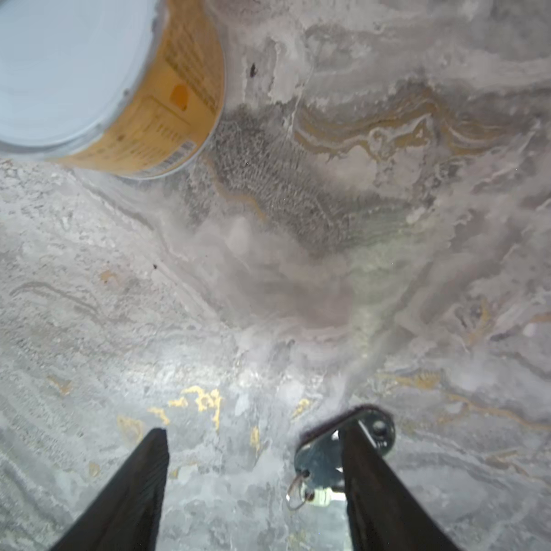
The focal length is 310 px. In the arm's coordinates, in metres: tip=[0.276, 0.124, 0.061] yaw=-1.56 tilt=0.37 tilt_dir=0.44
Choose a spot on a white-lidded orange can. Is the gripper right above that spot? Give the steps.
White-lidded orange can: at (47, 71)
Where the gripper would land: (265, 368)
Offset right in the image ≈ -0.046 m
Offset up in the image ≈ 0.097 m
Image right, in the arm's axes = (cos(yaw), sin(yaw)) = (cos(-1.56), sin(-1.56)) = (0.011, -1.000)
Image up, in the arm's axes = (-sin(yaw), cos(yaw)) = (1.000, 0.011)
Move = offset right * image right + offset up * image up = -0.046 * (0.011, -1.000) + 0.097 * (1.000, 0.011) = (0.096, 0.047) m
Goal = tip + move = (0.276, 0.124) + (0.096, 0.047) = (0.372, 0.171) m
Length of the move = sqrt(0.096^2 + 0.047^2) = 0.107 m
Lined up (within 0.02 m)? 0.107 >= 0.02, so no
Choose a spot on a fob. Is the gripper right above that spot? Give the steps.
Fob: at (318, 460)
Where the gripper would land: (265, 368)
Offset right in the image ≈ 0.026 m
Offset up in the image ≈ -0.041 m
Image right, in the arm's axes = (cos(yaw), sin(yaw)) = (cos(-1.56), sin(-1.56)) = (0.011, -1.000)
Image up, in the arm's axes = (-sin(yaw), cos(yaw)) = (1.000, 0.011)
Move = offset right * image right + offset up * image up = 0.026 * (0.011, -1.000) + (-0.041) * (1.000, 0.011) = (-0.041, -0.026) m
Goal = tip + move = (0.276, 0.124) + (-0.041, -0.026) = (0.235, 0.098) m
Length of the move = sqrt((-0.041)^2 + (-0.026)^2) = 0.049 m
Lined up (within 0.02 m)? 0.049 >= 0.02, so no
